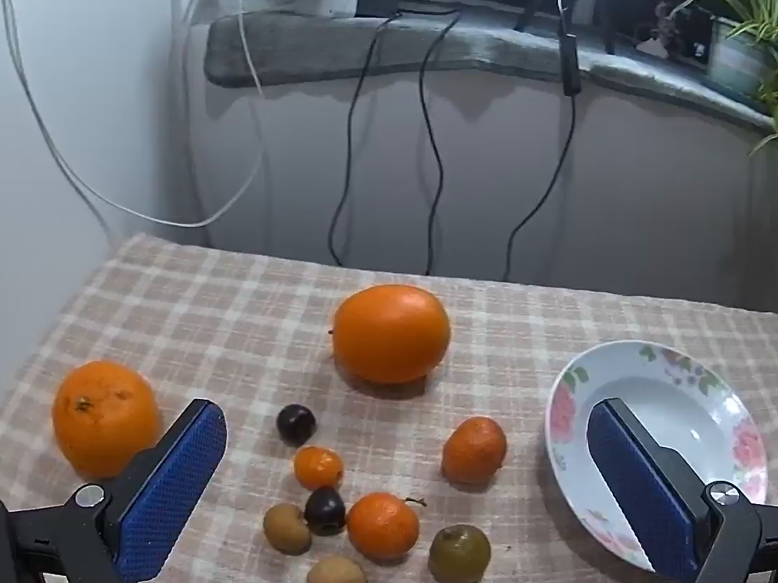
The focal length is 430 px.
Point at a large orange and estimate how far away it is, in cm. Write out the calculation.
Position in the image: (389, 331)
Edge pixels: (332, 334), (450, 334)
Span in the image = 450 − 332 = 118 px
Real span ≈ 7.4 cm
Depth = focal length × real span ÷ span in the image = 430 × 7.4 ÷ 118 = 27.0 cm
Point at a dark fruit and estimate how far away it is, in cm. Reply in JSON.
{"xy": [323, 506], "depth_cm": 19.8}
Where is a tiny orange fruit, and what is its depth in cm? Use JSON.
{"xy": [319, 468], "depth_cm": 21.7}
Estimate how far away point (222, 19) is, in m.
0.401
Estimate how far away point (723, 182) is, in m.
0.475
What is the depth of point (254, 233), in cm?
58.2
